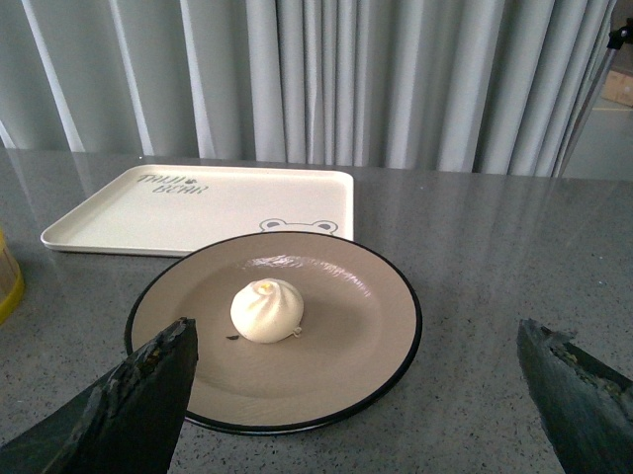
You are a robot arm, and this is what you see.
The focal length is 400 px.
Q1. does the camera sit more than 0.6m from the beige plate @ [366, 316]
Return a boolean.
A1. False

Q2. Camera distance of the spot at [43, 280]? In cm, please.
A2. Around 41.5cm

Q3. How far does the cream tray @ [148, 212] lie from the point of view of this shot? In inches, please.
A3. Around 21.6in

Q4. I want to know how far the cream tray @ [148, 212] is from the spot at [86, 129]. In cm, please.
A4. Around 34.1cm

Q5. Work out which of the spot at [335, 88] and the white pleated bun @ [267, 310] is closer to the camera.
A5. The white pleated bun @ [267, 310]

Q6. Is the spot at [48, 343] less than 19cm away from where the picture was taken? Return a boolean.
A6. False

